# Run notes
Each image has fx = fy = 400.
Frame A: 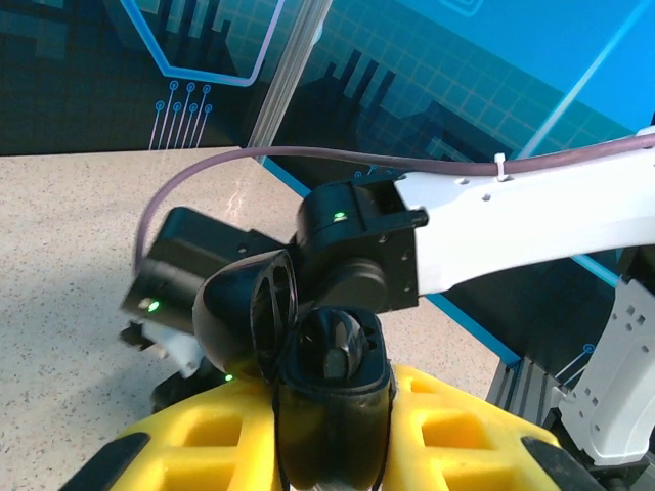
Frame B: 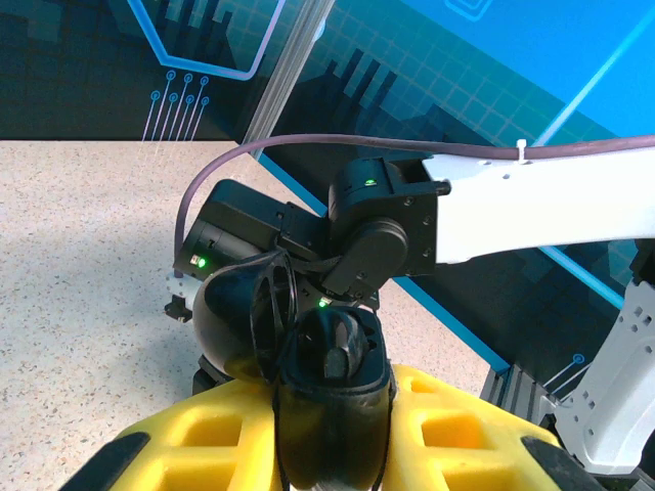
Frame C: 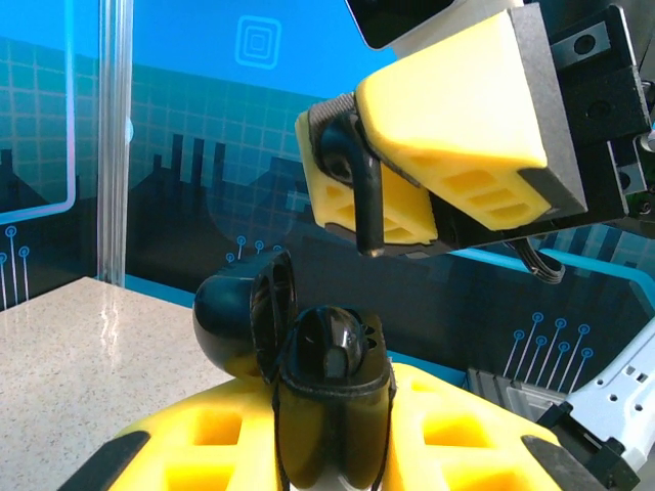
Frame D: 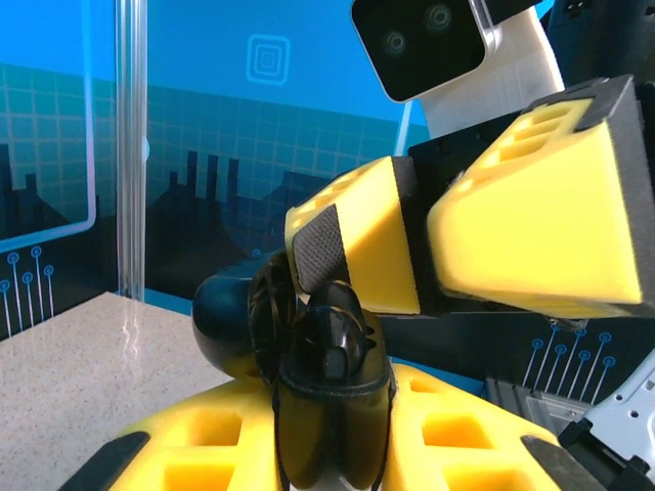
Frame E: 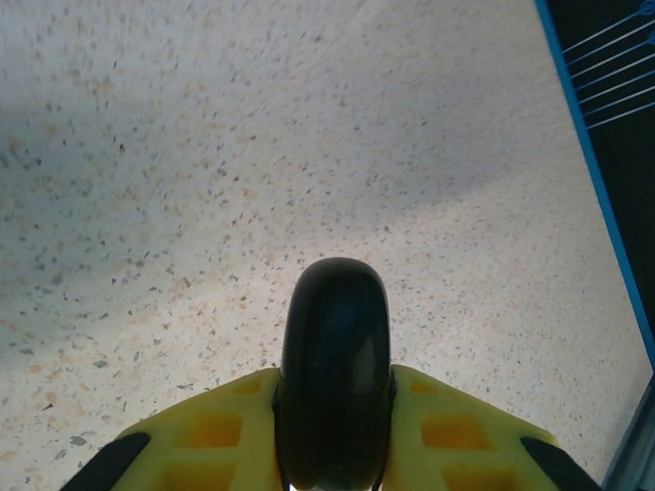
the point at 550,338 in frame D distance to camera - 65.5 centimeters.
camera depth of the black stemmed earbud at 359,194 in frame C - 8.3 centimeters.
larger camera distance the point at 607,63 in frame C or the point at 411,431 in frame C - The point at 607,63 in frame C.
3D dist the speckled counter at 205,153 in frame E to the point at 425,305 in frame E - 16.7 centimeters.
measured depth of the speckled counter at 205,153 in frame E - 19.1 centimeters.
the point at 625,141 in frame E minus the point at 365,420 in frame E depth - 45.6 centimeters.
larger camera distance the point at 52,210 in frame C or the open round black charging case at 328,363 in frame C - The point at 52,210 in frame C.
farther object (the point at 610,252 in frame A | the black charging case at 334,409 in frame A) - The point at 610,252 in frame A.
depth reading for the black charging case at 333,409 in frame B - 6.4 centimeters.
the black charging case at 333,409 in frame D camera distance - 6.4 centimeters.
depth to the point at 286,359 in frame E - 7.0 centimeters.
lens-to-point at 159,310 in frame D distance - 76.4 centimeters.
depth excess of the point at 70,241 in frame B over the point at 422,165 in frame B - 20.2 centimeters.
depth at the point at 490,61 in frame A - 67.5 centimeters.
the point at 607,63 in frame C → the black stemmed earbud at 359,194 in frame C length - 10.5 centimeters.
